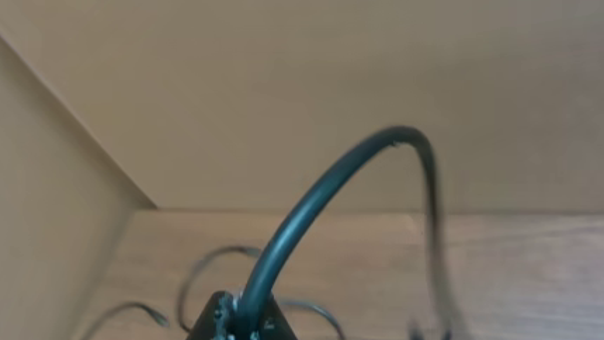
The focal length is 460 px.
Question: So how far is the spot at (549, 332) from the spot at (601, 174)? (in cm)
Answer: 16.2 cm

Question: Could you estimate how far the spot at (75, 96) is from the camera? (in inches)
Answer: 23.5 in

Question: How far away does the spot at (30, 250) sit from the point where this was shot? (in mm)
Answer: 640 mm

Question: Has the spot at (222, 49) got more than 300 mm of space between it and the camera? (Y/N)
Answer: Y

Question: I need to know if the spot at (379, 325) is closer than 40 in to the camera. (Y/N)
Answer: Y

